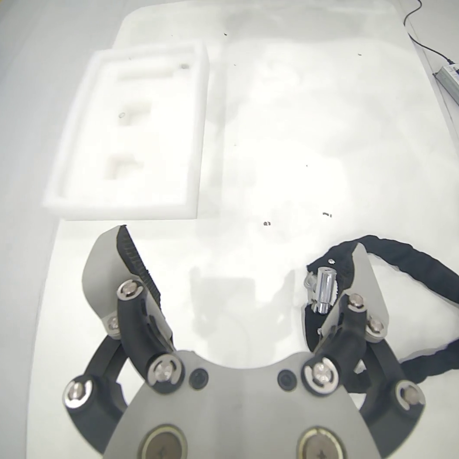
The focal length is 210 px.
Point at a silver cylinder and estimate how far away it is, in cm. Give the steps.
Position in the image: (327, 274)
Endpoints: (321, 313), (327, 267)
Apparent span = √((327 - 321)² + (313 - 267)²) = 46 px
Real span ≈ 5.0 cm
Depth = focal length × real span / apparent span = 210 × 5.0 / 46 = 22.8 cm
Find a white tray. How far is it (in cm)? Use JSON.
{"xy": [128, 160], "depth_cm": 28.1}
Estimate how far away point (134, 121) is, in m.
0.30
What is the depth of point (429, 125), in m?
0.30
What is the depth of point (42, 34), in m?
0.52
